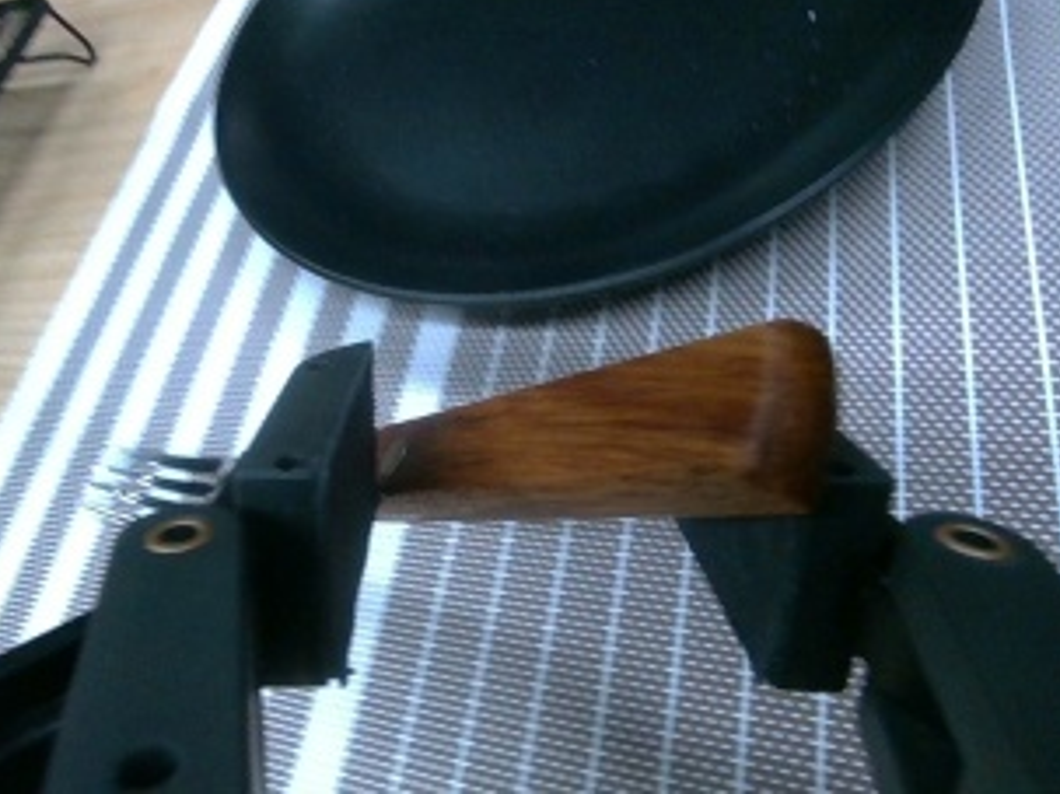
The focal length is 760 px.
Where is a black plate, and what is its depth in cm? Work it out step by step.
Position in the image: (519, 124)
Endpoints: (218, 129), (890, 129)
Apparent span = 890 - 218 = 672 px
Physical span ≈ 18.2 cm
Depth = focal length × physical span / apparent span = 760 × 18.2 / 672 = 20.6 cm
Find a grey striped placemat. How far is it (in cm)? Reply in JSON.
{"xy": [984, 264], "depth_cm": 16.4}
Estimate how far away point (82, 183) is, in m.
0.296
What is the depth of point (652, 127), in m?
0.204
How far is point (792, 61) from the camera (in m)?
0.197
